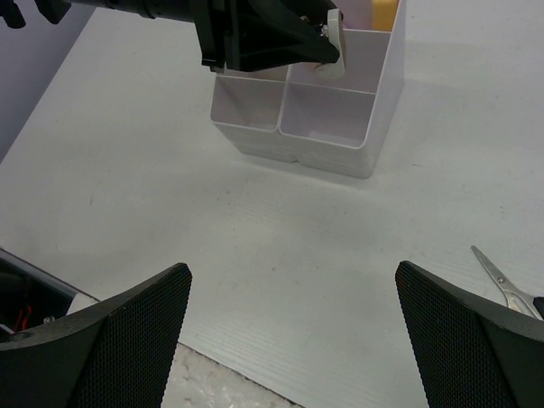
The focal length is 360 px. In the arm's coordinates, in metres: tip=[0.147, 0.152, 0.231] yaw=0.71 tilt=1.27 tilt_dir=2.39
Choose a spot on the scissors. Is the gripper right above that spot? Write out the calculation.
Scissors: at (539, 304)
Going straight down, the gripper lands at: (370, 320)
Gap right in the image ~ 0.147 m
Gap up in the image ~ 0.007 m
Image right, in the arm's axes = (cos(yaw), sin(yaw)) = (cos(0.71), sin(0.71)) = (0.758, 0.652)
Image up, in the arm's axes = (-sin(yaw), cos(yaw)) = (-0.652, 0.758)
Move = gap right * image right + gap up * image up = 0.147 * (0.758, 0.652) + 0.007 * (-0.652, 0.758) = (0.107, 0.101) m
Target = tip + move = (0.147, 0.152) + (0.107, 0.101) = (0.254, 0.253) m
Length of the move = sqrt(0.107**2 + 0.101**2) = 0.147 m
Lined up (within 0.02 m)? 0.147 >= 0.02, so no
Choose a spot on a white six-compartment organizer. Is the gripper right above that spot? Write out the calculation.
White six-compartment organizer: at (287, 115)
Going straight down, the gripper lands at: (370, 320)
Gap right in the image ~ -0.060 m
Gap up in the image ~ 0.202 m
Image right, in the arm's axes = (cos(yaw), sin(yaw)) = (cos(0.71), sin(0.71)) = (0.758, 0.652)
Image up, in the arm's axes = (-sin(yaw), cos(yaw)) = (-0.652, 0.758)
Move = gap right * image right + gap up * image up = -0.060 * (0.758, 0.652) + 0.202 * (-0.652, 0.758) = (-0.177, 0.114) m
Target = tip + move = (0.147, 0.152) + (-0.177, 0.114) = (-0.030, 0.266) m
Length of the move = sqrt((-0.177)**2 + 0.114**2) = 0.211 m
Lined up (within 0.02 m)? 0.211 >= 0.02, so no
